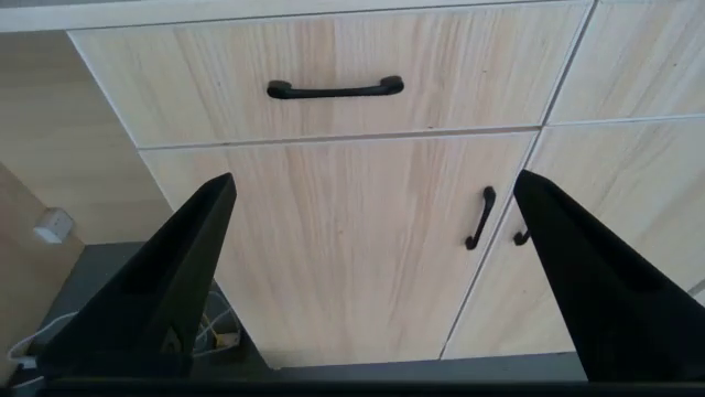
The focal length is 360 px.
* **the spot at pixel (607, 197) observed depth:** 0.591 m
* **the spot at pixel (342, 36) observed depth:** 0.337 m
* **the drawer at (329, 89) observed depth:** 0.363 m
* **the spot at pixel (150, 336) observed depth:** 0.066 m
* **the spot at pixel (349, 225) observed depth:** 0.554 m
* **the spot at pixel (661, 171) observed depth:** 0.569 m
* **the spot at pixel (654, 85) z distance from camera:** 0.441 m
